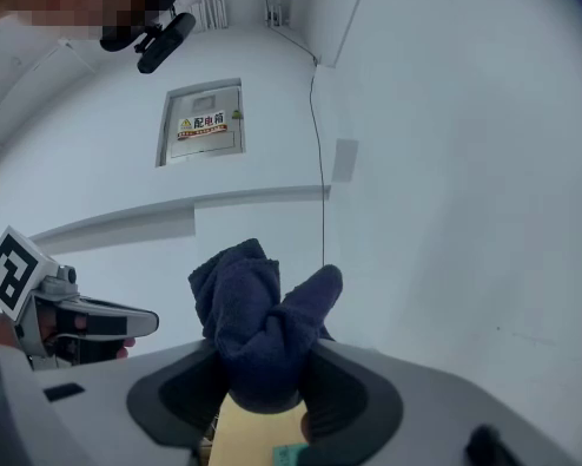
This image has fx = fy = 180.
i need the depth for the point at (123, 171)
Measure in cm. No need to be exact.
69
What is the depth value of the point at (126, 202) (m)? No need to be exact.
0.67
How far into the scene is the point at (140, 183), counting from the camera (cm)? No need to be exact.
69
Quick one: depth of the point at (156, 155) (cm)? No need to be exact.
73
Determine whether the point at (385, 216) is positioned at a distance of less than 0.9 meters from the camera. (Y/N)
Y.
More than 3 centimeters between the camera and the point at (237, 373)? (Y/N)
Y.
